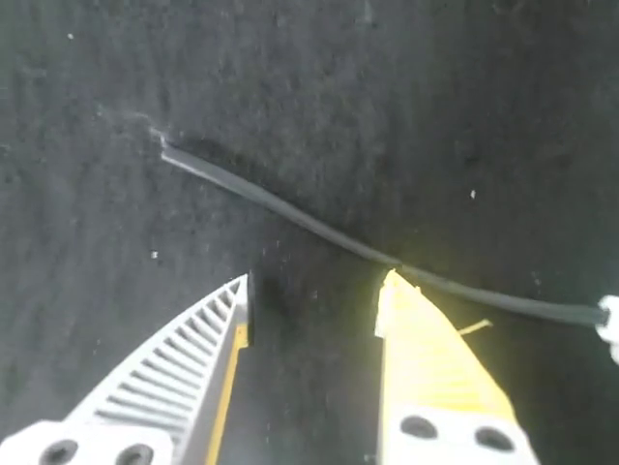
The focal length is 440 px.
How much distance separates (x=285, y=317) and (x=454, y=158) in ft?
0.220

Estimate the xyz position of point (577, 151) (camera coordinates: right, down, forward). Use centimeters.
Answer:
(7.9, -2.1, 12.6)

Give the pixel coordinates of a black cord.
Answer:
(289, 217)

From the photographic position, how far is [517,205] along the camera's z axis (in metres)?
0.128

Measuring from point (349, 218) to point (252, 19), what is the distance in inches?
2.43

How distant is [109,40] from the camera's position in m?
0.124

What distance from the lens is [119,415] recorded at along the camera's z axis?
78 millimetres

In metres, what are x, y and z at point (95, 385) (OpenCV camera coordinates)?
(-0.062, 0.048, 0.135)

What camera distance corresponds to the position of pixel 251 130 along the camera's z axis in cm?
12.6

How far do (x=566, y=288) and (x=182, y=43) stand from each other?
131mm

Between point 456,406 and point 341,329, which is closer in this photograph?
point 456,406

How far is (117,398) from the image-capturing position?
82mm

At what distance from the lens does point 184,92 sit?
0.125 metres

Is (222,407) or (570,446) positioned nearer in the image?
(222,407)

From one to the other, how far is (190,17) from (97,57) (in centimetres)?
2.9

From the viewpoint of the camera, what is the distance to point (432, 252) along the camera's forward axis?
0.422ft

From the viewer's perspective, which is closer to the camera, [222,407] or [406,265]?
[222,407]

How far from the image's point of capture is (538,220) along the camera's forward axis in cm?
12.8
